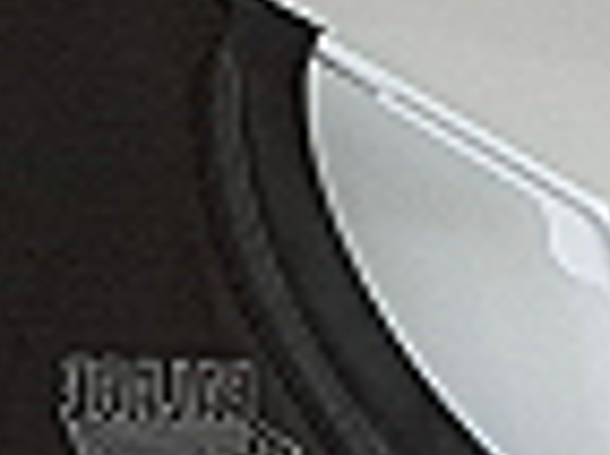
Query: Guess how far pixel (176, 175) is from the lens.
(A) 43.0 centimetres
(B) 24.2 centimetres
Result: (B)
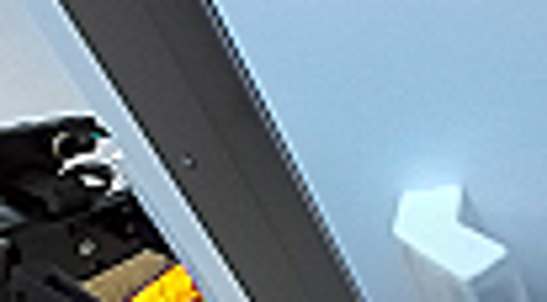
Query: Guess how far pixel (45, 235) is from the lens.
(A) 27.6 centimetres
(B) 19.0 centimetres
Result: (A)
